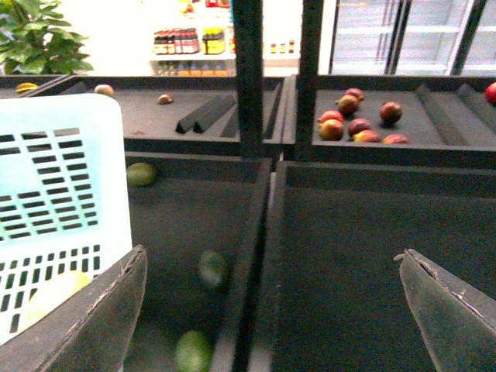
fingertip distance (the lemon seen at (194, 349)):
0.401m
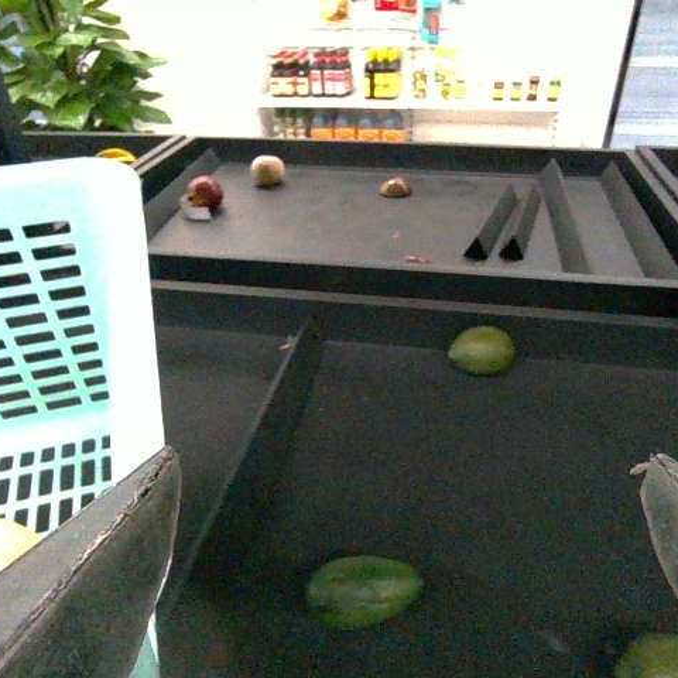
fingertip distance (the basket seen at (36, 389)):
0.375m
